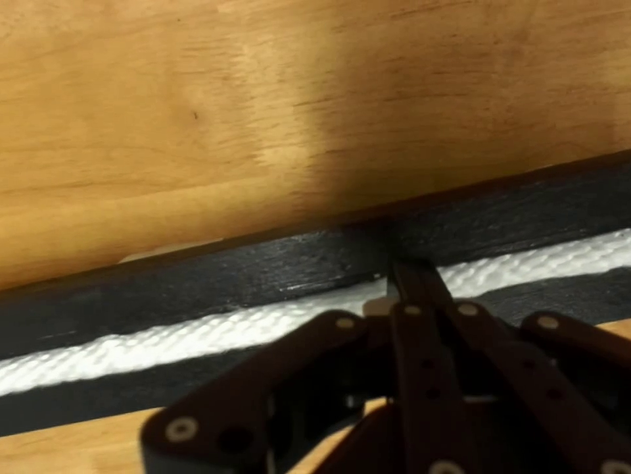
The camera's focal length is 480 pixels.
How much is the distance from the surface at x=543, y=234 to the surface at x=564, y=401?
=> 109 mm
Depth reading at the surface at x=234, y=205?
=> 240 mm
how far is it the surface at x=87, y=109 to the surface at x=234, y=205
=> 79 mm
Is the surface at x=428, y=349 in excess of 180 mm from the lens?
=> No
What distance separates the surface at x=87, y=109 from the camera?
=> 225 mm
